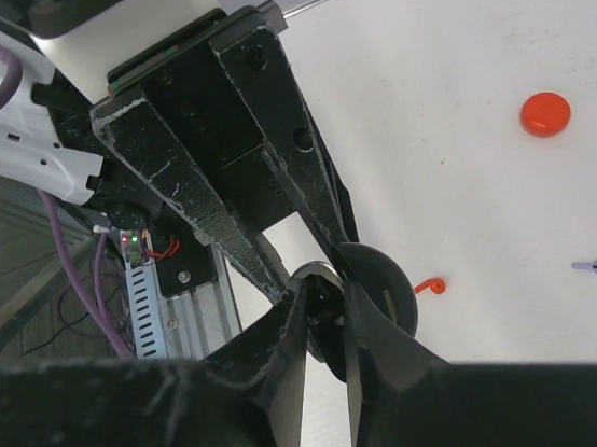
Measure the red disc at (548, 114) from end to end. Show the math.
Real size ~ 4.9 cm
Endpoints: (521, 114), (570, 114)
Apparent size = 570 - 521 = 49 px
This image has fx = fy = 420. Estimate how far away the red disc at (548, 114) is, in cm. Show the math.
Depth = focal length * real size / apparent size = 420 * 4.9 / 49 = 42.0 cm
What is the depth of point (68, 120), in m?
0.26
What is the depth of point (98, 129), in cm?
13.7
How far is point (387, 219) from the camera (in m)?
0.46
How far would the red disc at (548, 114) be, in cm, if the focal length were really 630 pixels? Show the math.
Depth = focal length * real size / apparent size = 630 * 4.9 / 49 = 63.0 cm
